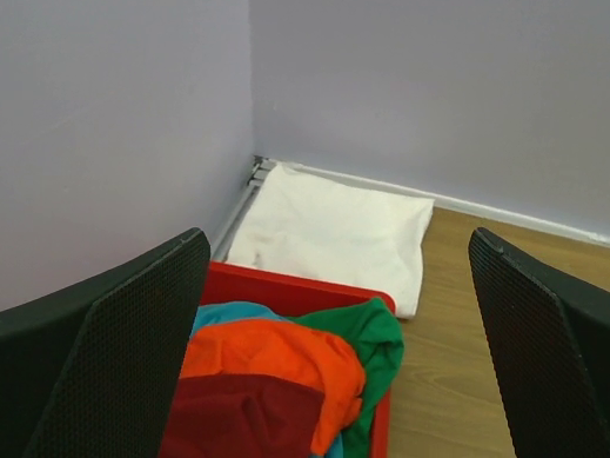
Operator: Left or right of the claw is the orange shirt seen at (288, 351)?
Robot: left
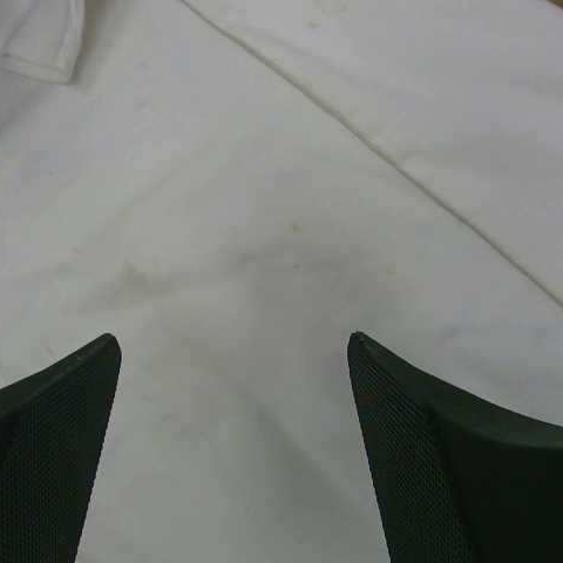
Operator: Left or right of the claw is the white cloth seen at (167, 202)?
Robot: left
